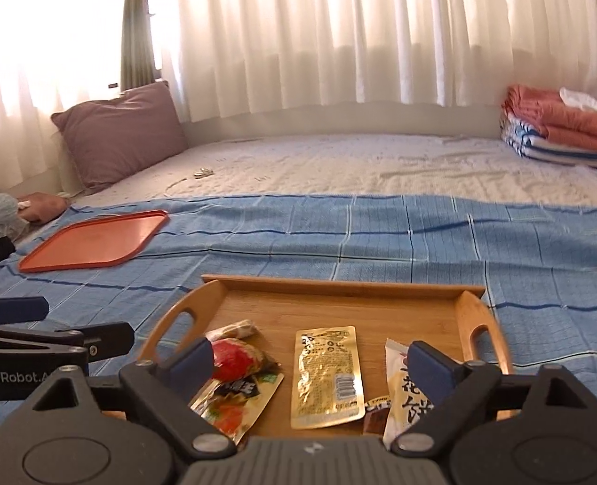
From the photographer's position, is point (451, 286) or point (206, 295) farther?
point (206, 295)

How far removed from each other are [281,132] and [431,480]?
162.6cm

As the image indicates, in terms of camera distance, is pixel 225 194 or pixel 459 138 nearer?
pixel 225 194

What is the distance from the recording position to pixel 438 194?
757 mm

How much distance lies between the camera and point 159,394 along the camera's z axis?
7.2 centimetres

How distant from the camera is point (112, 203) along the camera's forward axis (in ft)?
3.29

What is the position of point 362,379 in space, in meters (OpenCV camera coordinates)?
(0.059, 0.129, 0.311)

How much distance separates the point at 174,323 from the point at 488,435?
1.350 feet

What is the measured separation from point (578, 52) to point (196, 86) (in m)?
1.81

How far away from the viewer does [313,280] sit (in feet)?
1.46

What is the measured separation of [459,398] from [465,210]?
0.62 metres

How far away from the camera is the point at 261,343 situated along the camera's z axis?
0.37m

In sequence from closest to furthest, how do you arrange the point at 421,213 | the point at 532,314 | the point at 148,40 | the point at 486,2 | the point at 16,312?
the point at 16,312 < the point at 532,314 < the point at 421,213 < the point at 486,2 < the point at 148,40

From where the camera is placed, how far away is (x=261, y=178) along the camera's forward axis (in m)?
0.99

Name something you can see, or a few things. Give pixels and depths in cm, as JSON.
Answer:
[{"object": "gold packet", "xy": [326, 377], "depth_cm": 31.2}, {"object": "small beige wrapped snack", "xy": [234, 330], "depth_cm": 36.0}, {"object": "white packet", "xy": [406, 401], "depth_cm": 23.2}, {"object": "orange tray", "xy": [98, 241], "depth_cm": 71.0}, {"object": "wooden tray", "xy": [479, 316], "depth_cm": 33.6}, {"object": "red packet", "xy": [239, 353], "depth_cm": 30.6}]

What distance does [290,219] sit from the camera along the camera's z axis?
0.66m

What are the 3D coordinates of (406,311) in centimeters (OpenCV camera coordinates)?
(12.6, 8.0, 39.1)

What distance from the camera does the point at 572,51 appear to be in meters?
1.01
